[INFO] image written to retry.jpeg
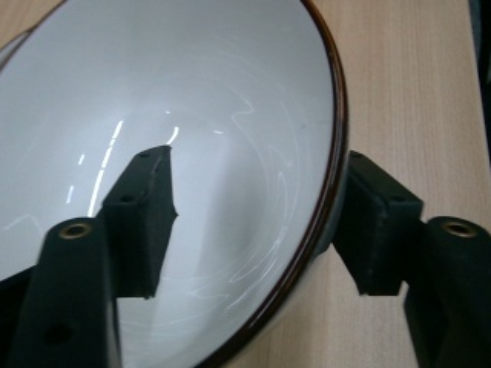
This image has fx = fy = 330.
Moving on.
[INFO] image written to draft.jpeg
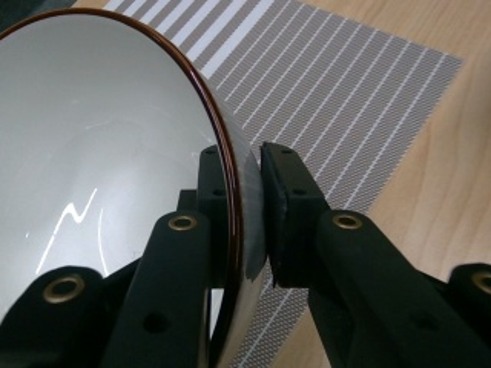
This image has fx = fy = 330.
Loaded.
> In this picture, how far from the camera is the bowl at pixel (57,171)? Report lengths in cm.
17.7cm from the camera.
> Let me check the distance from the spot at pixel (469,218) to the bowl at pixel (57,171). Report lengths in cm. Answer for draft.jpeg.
About 23.9cm apart.
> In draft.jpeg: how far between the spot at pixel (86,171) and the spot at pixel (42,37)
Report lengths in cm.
~7.4cm
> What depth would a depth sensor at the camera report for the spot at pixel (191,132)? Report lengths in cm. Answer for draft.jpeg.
It's 15.8cm away.
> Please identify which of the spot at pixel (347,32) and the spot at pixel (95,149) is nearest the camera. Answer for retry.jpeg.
It looks like the spot at pixel (95,149) is nearer.
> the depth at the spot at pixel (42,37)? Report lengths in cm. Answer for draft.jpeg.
Somewhere near 12.8cm.
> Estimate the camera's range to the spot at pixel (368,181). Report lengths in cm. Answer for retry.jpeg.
Somewhere near 8.5cm.
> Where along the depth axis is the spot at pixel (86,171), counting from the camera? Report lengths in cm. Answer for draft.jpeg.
Looks like 18.0cm.
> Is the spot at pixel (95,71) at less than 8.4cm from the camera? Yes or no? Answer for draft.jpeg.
No
